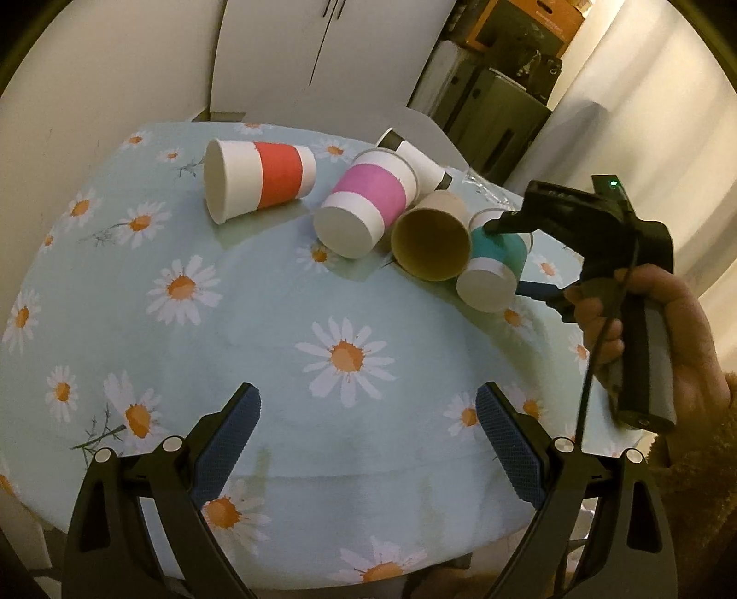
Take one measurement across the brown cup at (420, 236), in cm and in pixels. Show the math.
Real size ≈ 6.9 cm
Edge pixels: (390, 238), (469, 234)
Apparent size = √((469 − 390)² + (238 − 234)²) = 79 px
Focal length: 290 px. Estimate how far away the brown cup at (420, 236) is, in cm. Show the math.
Distance = focal length × real size ÷ apparent size = 290 × 6.9 ÷ 79 = 25.3 cm
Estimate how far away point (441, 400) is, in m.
0.198
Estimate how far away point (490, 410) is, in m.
0.099
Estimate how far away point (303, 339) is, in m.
0.190
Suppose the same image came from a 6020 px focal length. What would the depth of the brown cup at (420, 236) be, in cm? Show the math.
Distance = focal length × real size ÷ apparent size = 6020 × 6.9 ÷ 79 = 525.8 cm
